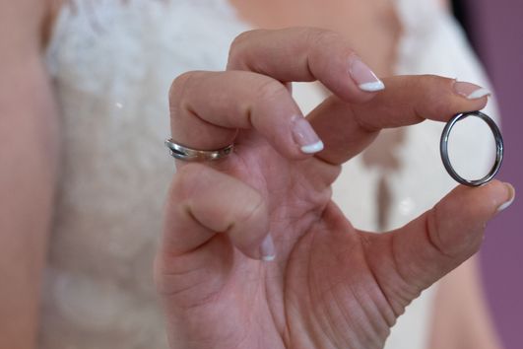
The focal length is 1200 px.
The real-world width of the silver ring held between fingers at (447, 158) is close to 2 cm.
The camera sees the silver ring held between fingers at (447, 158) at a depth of 32 cm.
